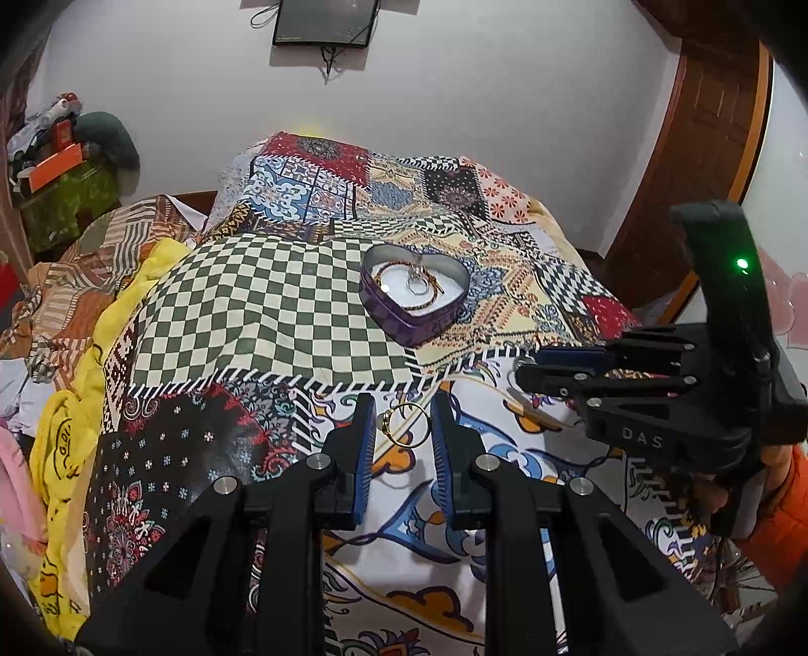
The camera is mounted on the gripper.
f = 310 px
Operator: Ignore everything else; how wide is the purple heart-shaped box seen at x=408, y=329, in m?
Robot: Approximately 0.088 m
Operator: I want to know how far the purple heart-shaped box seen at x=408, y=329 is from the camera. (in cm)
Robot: Approximately 24.3 cm
